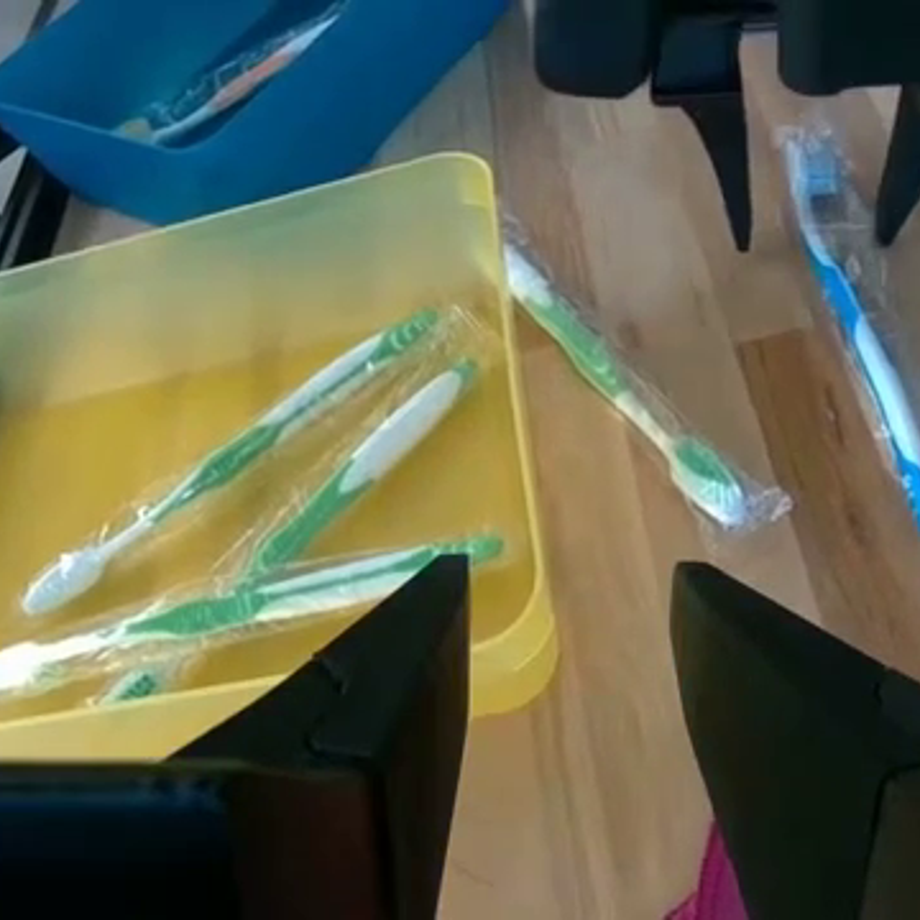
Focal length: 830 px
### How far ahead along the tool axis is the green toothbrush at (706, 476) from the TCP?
roughly 14.0 centimeters

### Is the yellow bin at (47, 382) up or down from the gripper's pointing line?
down

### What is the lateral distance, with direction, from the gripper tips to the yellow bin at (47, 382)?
left: 20.8 centimeters

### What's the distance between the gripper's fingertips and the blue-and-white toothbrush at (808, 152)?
roughly 30.4 centimeters

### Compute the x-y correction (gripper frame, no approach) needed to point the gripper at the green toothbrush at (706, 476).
right: 5.3 centimeters and down: 3.4 centimeters

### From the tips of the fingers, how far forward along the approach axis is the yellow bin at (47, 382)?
roughly 25.3 centimeters

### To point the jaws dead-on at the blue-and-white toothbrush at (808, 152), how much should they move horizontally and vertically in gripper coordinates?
right: 11.9 centimeters and up: 6.2 centimeters

